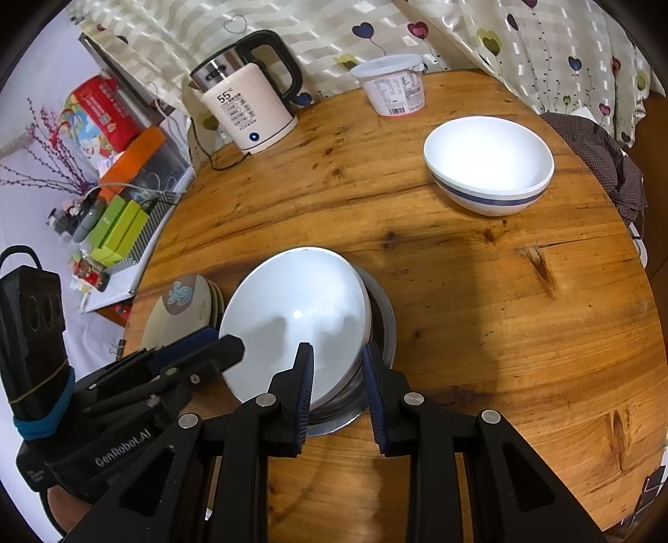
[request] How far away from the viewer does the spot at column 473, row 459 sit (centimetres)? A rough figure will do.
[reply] Depth: 6 cm.
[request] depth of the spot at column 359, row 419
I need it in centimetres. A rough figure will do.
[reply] 16 cm from the camera.
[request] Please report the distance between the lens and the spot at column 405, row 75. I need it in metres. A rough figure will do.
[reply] 0.27 m, roughly.
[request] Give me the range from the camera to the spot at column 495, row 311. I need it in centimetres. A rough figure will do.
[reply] 16 cm.
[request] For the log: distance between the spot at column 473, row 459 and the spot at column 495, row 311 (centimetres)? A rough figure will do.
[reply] Close to 13 cm.
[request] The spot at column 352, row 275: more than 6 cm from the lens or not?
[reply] yes
